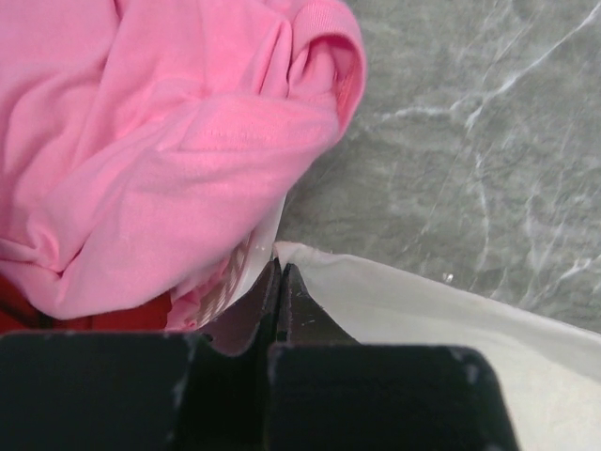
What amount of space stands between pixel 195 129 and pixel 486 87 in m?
0.247

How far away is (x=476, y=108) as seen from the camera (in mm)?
271

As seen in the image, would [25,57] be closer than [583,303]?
Yes

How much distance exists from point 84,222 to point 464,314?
0.233 meters

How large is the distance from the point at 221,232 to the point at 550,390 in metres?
0.257

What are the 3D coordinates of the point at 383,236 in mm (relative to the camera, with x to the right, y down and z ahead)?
(58, 6, 253)

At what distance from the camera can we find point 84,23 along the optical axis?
0.594 ft

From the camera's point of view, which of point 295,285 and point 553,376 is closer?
point 295,285

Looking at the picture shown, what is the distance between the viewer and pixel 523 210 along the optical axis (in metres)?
0.263

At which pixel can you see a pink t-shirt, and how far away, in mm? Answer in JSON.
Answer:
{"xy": [160, 142], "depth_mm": 115}

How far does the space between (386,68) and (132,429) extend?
0.941 feet

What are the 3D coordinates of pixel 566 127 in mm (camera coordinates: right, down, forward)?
(202, -76, 275)

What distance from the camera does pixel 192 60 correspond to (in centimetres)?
17.9

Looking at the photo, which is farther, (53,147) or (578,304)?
(578,304)

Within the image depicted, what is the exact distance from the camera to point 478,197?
26.2cm

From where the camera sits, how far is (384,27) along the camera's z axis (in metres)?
0.275

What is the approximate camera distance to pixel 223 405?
0.165ft

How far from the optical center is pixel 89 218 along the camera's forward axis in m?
0.158
